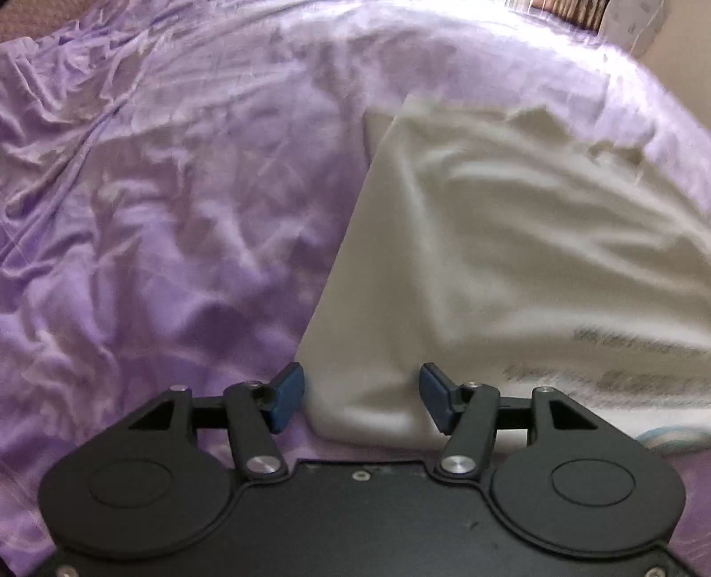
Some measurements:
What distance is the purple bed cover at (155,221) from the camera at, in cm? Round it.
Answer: 20 centimeters
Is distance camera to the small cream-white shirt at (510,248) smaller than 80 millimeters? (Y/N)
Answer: N
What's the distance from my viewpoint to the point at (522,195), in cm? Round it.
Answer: 21 centimeters
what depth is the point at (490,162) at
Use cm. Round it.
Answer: 22 centimeters
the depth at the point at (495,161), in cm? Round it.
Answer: 22 centimeters
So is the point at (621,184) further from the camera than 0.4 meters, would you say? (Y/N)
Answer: N
